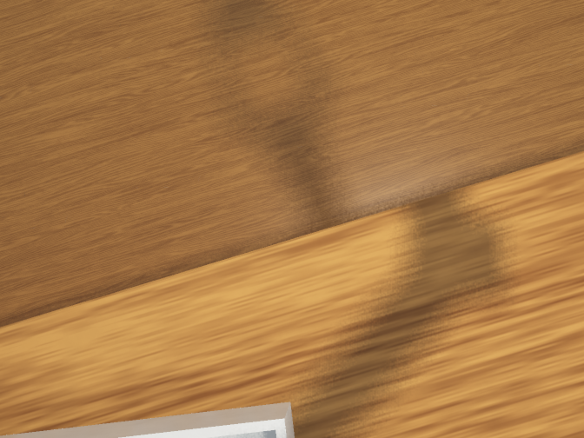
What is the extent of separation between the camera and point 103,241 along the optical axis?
1.326m

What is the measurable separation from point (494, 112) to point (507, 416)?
786 millimetres

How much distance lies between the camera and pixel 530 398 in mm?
638

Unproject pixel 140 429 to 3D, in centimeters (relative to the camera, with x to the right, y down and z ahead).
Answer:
(-13.4, 18.6, 60.9)

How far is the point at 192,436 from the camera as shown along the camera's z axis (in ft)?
1.907

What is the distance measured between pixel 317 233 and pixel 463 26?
815 mm

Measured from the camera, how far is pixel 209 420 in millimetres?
612

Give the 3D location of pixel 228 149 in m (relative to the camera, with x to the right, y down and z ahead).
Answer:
(-0.123, -0.135, 1.325)

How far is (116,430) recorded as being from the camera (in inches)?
24.35

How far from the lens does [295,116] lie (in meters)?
1.321

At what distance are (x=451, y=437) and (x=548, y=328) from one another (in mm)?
138

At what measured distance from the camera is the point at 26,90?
1360 mm

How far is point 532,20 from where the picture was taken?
1.306 m

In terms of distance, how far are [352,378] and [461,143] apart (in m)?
0.758

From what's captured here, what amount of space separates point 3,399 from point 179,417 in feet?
0.582

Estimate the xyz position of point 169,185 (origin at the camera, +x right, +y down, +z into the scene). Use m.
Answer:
(-0.235, -0.065, 1.326)

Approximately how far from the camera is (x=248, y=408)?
64.3 centimetres
